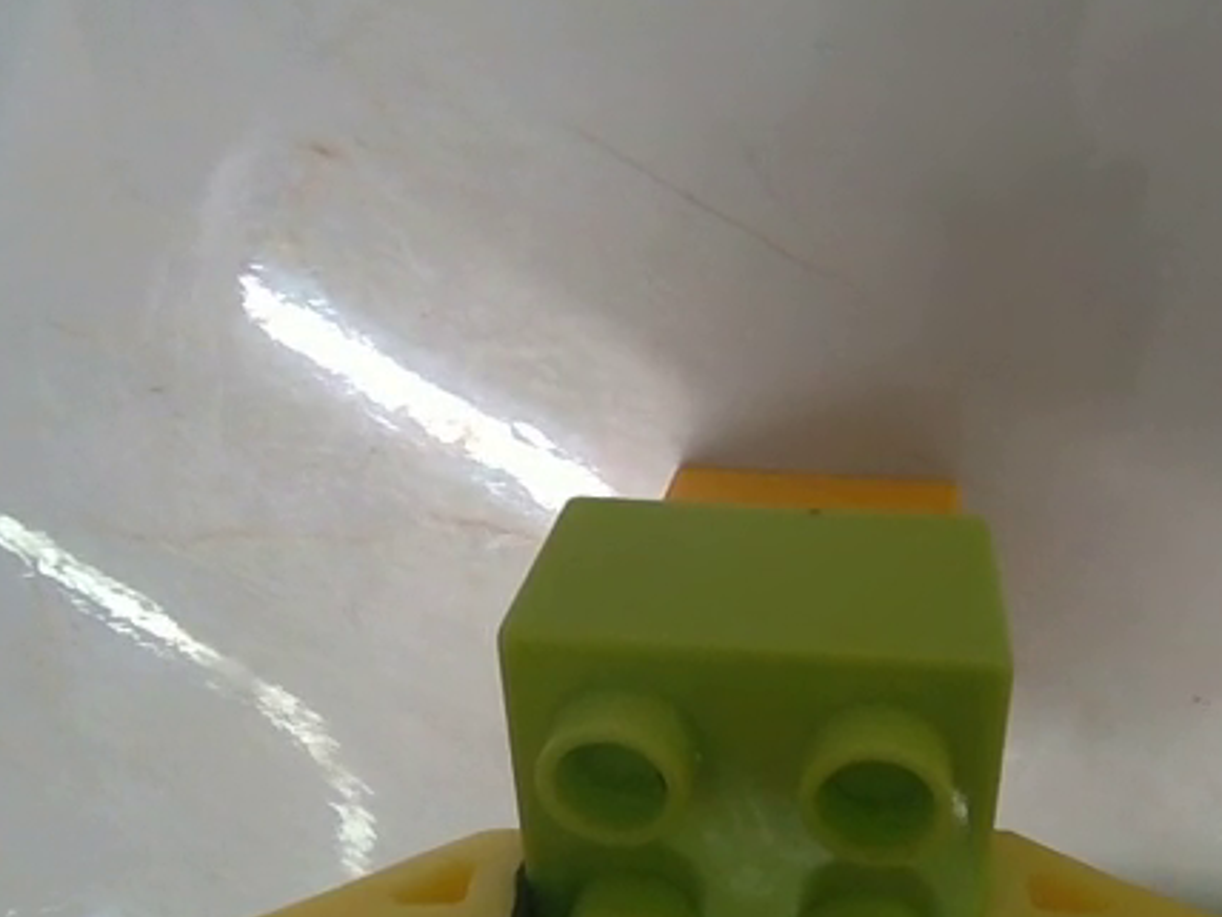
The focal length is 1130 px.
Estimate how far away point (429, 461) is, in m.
0.132
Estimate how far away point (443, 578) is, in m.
0.139
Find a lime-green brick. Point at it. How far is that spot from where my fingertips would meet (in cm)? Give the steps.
Where the fingertips would meet: pixel (750, 887), depth ≈ 9.4 cm
Lime-green brick: pixel (755, 698), depth ≈ 7.0 cm
Ahead = object depth - fingertip depth = 7.0 - 9.4 = -2.4 cm
Right of the fingertips ≈ 0.0 cm
Down from the fingertips ≈ -2.0 cm
Total distance = √(ahead² + right² + down²) = √((-2.4)² + 0.0² + (-2.0)²) = 3.1 cm
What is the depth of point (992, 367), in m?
0.117
